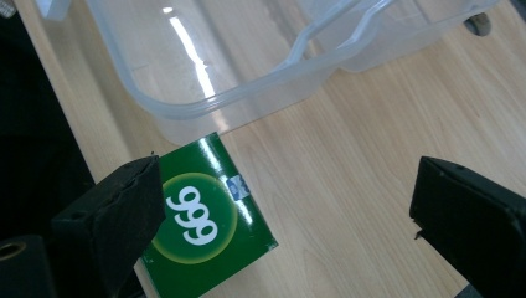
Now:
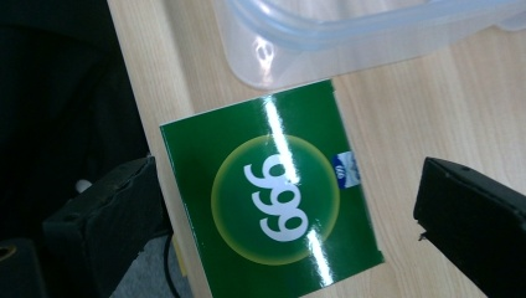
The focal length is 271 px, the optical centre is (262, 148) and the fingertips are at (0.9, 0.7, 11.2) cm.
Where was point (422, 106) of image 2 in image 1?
[314, 133]
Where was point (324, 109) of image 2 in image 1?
[215, 151]
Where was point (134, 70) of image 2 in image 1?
[87, 151]
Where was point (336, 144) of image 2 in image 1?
[228, 172]
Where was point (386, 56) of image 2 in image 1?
[278, 104]
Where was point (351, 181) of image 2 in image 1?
[242, 194]
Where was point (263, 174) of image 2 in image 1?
[179, 201]
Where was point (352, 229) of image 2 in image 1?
[250, 227]
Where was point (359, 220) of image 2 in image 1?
[253, 219]
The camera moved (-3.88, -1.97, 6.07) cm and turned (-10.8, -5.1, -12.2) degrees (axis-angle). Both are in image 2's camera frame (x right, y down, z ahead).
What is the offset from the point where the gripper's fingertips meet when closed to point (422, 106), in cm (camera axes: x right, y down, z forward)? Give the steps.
Match in image 1: (314, 133)
Lens distortion: small
Without the rotation = (314, 133) rotated by (10.8, 5.1, 12.2) degrees = (349, 95)
Shift in x = 349 − 422 = -73 px
Pixels from centre = 349 − 262 = 87 px
Depth = (focal length × move right − pixels from centre × move ahead) ÷ shift = (271 × (-3.88) − 87 × 6.07) ÷ (-73) = (-1051.48 − 528.09) ÷ (-73) = -1579.57 ÷ (-73) = 21.6 cm
Right of the camera ≈ 12.9 cm
Down from the camera ≈ -3.4 cm
From the fingertips = (right, down, depth) − fingertips = (12.9, -3.4, 21.6) − (0.9, 0.7, 11.2) = (12.0, -4.1, 10.4) cm
If I closed now, would that point be between the fingertips? no
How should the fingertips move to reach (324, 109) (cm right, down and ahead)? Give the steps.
Match in image 1: (215, 151)
Lens distortion: small
Without the rotation = (215, 151) rotated by (10.8, 5.1, 12.2) degrees = (245, 92)
Shift in x = 245 − 324 = -79 px
Pixels from centre = 245 − 262 = -17 px
Depth = (focal length × move right − pixels from centre × move ahead) ÷ shift = (271 × (-3.88) − (-17) × 6.07) ÷ (-79) = (-1051.48 − (-103.19)) ÷ (-79) = -948.29 ÷ (-79) = 12.0 cm
Right of the camera = (x − centre x) × depth ÷ focal length = (324 − 262) × 12.0 ÷ 271 = 2.7 cm
Down from the camera = (y − centre y) × depth ÷ focal length = (109 − 148) × 12.0 ÷ 271 = -1.7 cm
From the fingertips = (right, down, depth) − fingertips = (2.7, -1.7, 12.0) − (0.9, 0.7, 11.2) = (1.8, -2.4, 0.8) cm
If I closed now, would that point be between the fingertips? no
